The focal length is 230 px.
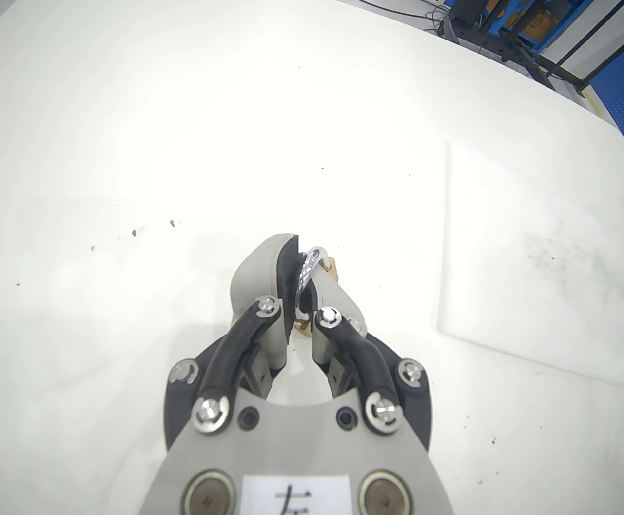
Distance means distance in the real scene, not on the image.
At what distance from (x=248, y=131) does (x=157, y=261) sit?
0.125m

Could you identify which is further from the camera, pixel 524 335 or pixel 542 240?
pixel 542 240

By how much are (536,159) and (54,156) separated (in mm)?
483

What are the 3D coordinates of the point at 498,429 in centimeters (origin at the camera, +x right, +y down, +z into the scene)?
(14.8, 13.0, 16.3)

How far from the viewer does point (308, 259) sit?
12.3 centimetres

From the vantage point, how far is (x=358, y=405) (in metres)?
0.062

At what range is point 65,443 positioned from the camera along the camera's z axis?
107 millimetres

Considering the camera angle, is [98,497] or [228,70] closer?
[98,497]

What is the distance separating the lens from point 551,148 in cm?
28.9

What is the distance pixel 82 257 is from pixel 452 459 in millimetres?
278

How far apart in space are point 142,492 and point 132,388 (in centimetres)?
5.4

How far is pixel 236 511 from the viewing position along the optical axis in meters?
0.043

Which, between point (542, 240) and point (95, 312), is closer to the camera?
point (95, 312)

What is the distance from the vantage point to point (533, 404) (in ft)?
0.569

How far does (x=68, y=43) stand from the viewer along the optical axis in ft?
0.586

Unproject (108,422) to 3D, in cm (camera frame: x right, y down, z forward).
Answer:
(-10.5, 8.9, 11.6)

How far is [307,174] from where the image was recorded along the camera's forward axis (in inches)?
7.51
